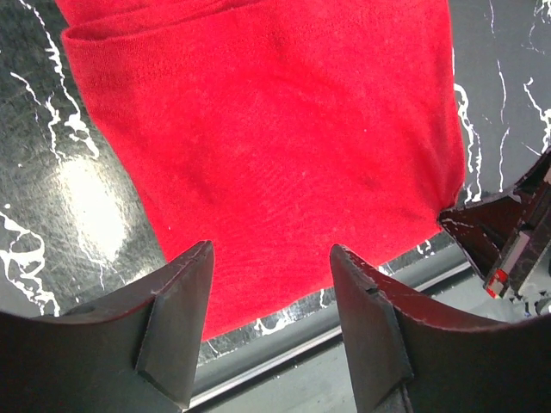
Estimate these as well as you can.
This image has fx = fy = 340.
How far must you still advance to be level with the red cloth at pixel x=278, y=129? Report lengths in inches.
3.7
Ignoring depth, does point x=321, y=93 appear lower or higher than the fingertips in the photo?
higher
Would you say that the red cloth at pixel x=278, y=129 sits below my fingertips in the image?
no
